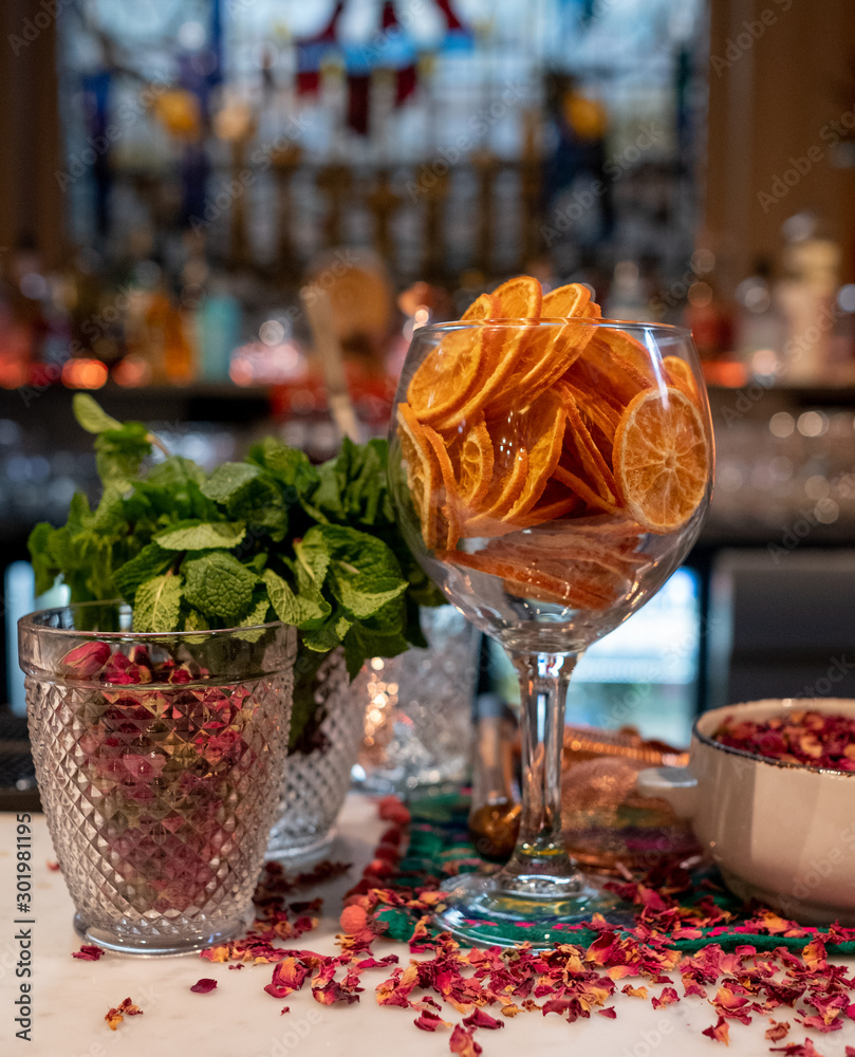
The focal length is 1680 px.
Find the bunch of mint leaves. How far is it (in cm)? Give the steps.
Position in the image: (244, 549)
Endpoints: (35, 526), (444, 599)
Size in pixels = sqrt((444 - 35)^2 + (599 - 526)^2) = 415 px
Real size ≈ 14.6 cm
Distance = focal length * real size / size in pixels = 1680 * 14.6 / 415 = 59.1 cm
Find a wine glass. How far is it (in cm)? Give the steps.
Position in the image: (547, 538)
Endpoints: (516, 940), (558, 321)
Size in pixels = sqrt((558 - 516)^2 + (940 - 321)^2) = 620 px
Real size ≈ 20.3 cm
Distance = focal length * real size / size in pixels = 1680 * 20.3 / 620 = 55.0 cm
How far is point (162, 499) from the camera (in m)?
0.60
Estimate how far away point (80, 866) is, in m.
0.55
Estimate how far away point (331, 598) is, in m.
0.58
